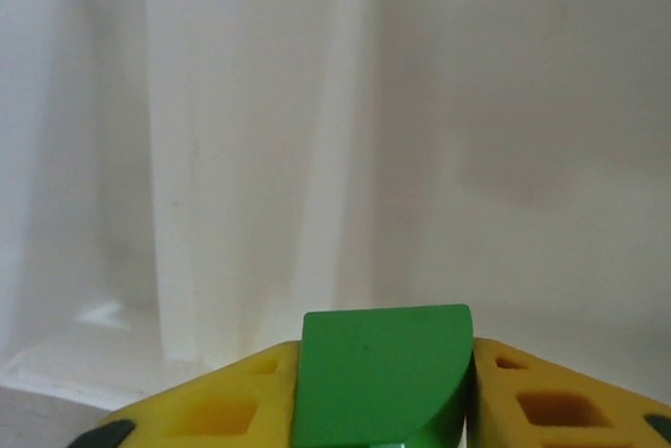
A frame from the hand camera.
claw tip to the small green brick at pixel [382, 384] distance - 18 millimeters.
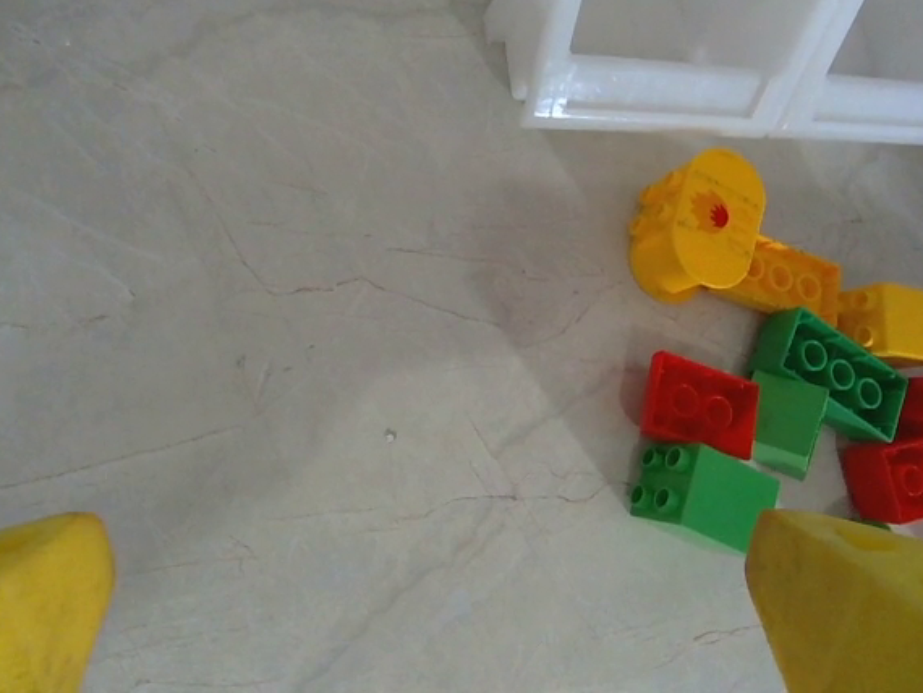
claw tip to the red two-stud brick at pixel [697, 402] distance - 191 millimeters.
